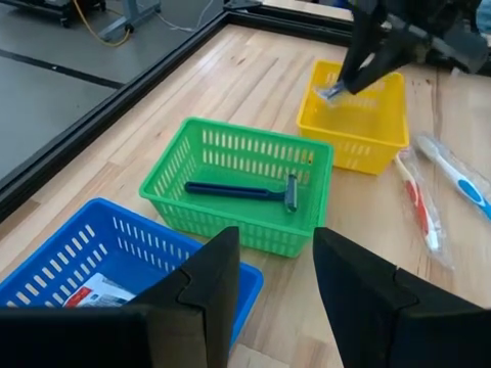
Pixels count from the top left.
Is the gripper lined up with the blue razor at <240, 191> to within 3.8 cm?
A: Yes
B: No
B
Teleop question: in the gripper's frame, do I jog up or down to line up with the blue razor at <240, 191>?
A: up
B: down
B
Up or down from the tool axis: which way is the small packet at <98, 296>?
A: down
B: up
A
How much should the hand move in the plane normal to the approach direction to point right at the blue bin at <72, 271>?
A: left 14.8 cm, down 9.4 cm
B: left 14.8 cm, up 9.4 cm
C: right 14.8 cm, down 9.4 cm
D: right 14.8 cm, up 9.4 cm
A
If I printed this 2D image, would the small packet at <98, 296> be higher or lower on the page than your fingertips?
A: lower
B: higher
A
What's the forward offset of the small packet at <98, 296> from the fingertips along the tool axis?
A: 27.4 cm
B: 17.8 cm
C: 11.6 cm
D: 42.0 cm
C
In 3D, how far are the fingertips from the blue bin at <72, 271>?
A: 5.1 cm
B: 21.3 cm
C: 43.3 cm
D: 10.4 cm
B
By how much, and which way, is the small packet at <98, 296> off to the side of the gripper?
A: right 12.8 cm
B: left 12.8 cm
B
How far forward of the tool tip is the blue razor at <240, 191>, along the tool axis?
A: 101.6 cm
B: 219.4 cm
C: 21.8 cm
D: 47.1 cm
C
